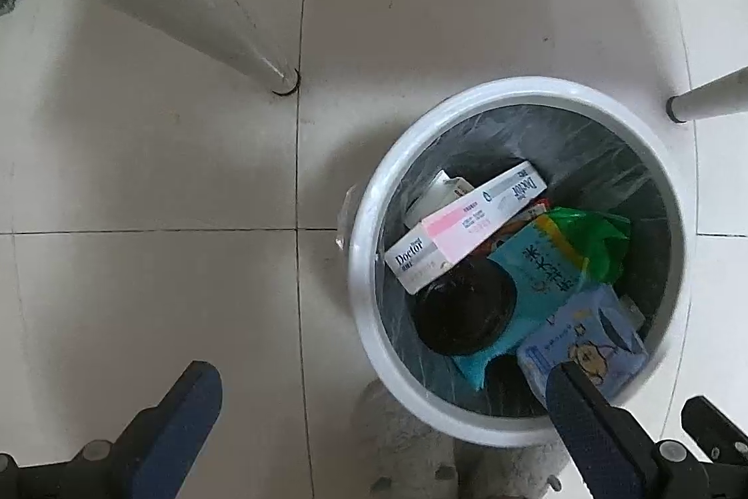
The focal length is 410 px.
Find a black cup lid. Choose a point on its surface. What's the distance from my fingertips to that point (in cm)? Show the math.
Where the fingertips would meet: at (378, 352), depth: about 13.1 cm
Black cup lid: at (465, 308), depth: about 29.2 cm
Forward = object depth - fingertip depth = 29.2 - 13.1 = 16.1 cm
Right of the fingertips: about 6.4 cm
Down from the fingertips: about 1.1 cm
Distance = sqrt(forward^2 + right^2 + down^2) = sqrt(16.1^2 + 6.4^2 + 1.1^2) = 17.4 cm
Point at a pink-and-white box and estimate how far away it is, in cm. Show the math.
Pixel: (465, 221)
Edges: (450, 203), (481, 244)
Apparent span = sqrt((481 - 450)^2 + (244 - 203)^2) = 51 px
Actual span: about 3.6 cm
Depth = focal length * actual span / apparent span = 410 * 3.6 / 51 = 28.9 cm
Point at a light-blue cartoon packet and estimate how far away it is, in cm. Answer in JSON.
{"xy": [585, 348], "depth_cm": 25.8}
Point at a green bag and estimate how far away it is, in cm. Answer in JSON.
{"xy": [592, 228], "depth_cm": 31.2}
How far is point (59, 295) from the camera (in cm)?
55.1
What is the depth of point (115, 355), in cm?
55.7
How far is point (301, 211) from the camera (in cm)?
52.0
